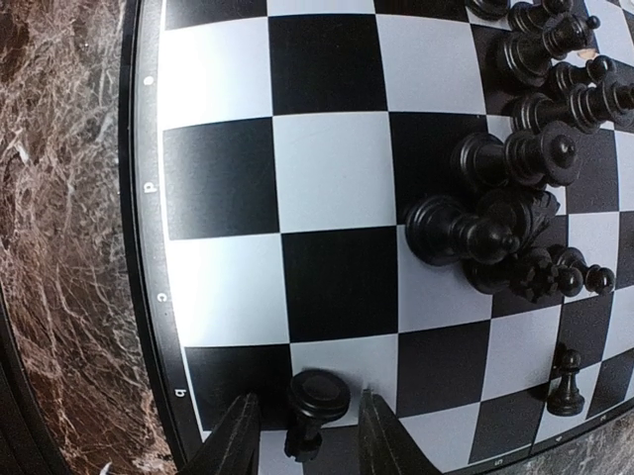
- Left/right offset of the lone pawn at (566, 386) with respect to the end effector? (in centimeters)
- Right: 9.4 centimeters.
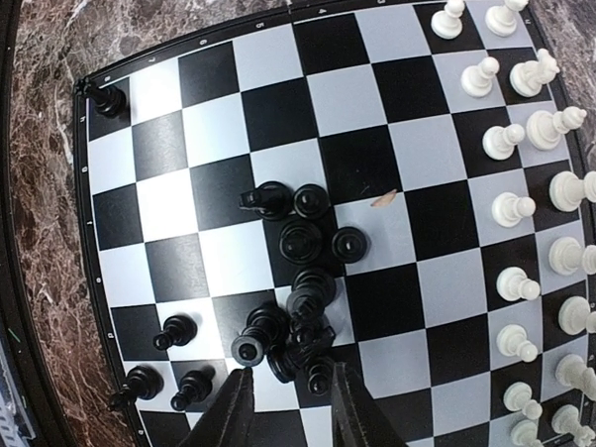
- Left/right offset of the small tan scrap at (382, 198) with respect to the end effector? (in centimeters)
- Right: 3.9 centimeters.
